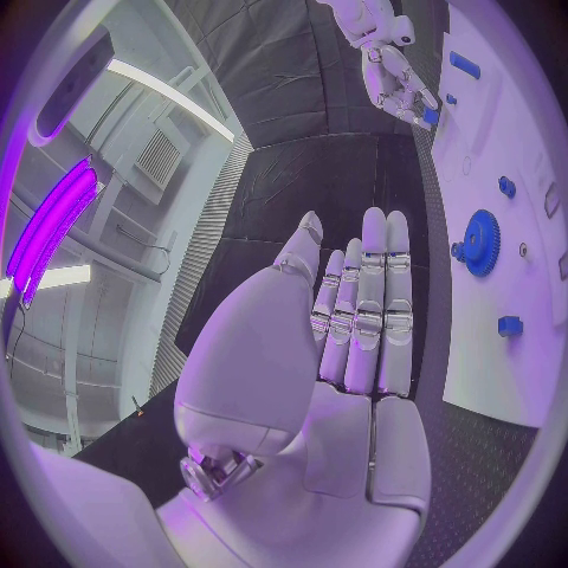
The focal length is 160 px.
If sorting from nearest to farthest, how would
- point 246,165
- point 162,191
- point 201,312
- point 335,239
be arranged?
point 335,239 → point 201,312 → point 246,165 → point 162,191

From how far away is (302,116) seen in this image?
99.5 centimetres

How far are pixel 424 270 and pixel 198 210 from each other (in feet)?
6.07

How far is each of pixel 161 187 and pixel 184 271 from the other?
112.7 cm

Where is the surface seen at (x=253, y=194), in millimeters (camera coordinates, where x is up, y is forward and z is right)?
(550, 1108, -242)

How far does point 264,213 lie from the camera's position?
1.02 meters

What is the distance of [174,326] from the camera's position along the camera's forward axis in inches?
44.53

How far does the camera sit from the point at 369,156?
851 mm

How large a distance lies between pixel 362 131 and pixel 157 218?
94.89 inches

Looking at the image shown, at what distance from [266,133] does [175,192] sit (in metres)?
1.43

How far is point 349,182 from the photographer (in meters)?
0.85

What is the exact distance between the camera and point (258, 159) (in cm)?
121.3

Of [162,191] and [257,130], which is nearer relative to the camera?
[257,130]

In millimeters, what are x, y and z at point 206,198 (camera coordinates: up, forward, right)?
(721, 1422, -811)

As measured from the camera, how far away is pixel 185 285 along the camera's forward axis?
1.21 meters

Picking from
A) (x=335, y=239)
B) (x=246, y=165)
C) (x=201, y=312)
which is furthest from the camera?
(x=246, y=165)

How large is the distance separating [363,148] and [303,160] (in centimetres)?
44.1

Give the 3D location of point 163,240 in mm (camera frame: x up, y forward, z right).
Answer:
(430, 1525, -1426)

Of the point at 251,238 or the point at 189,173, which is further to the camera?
the point at 189,173

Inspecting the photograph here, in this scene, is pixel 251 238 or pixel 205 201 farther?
pixel 205 201

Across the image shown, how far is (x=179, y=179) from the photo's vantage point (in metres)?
1.78

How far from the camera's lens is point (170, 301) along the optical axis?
1230 millimetres

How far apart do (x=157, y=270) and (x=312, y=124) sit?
1.90 meters
